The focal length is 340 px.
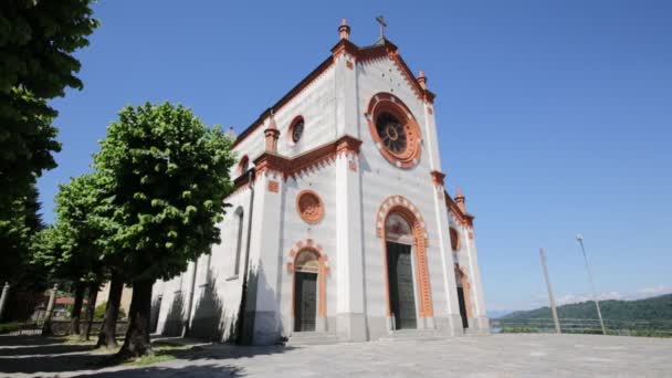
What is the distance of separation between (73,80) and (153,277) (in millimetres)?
8329

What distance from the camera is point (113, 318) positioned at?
1602cm

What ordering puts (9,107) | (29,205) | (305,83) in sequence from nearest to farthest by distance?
(9,107), (305,83), (29,205)

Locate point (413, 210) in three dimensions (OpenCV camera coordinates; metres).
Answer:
(5.07, 1.40, 22.14)

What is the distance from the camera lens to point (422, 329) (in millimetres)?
19344

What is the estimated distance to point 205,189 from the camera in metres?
12.4

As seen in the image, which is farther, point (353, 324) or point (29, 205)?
point (29, 205)

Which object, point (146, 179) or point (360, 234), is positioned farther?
point (360, 234)

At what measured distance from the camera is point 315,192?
59.7ft

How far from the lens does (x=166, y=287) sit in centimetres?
2691

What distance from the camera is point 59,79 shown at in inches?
232

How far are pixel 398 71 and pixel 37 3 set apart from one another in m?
23.3

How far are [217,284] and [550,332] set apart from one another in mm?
23983

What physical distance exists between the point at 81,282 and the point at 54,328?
570 inches

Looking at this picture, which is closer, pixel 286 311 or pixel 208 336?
pixel 286 311

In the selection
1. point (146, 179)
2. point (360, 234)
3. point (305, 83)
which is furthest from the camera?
point (305, 83)

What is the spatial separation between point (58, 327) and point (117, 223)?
29.3 metres

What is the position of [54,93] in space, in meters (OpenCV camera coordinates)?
(-4.96, -1.68, 6.00)

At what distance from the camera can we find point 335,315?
16688mm

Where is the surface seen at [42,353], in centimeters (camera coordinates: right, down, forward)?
(-1287, 720, 1493)

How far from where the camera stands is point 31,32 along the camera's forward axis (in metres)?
5.15

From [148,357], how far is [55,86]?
9392mm

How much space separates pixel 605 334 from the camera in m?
22.7
